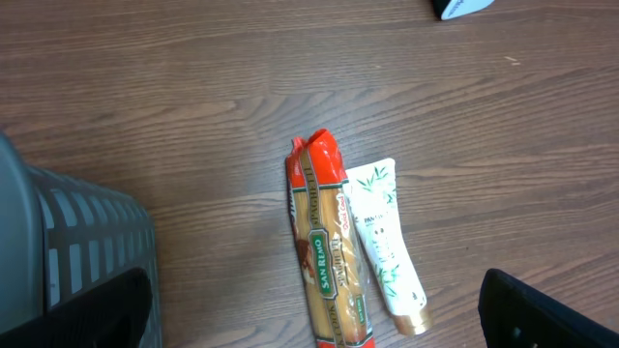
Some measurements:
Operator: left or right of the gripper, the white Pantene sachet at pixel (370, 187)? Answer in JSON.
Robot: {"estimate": "right"}
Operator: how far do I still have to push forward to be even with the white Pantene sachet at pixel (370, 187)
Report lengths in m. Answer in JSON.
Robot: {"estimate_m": 0.267}
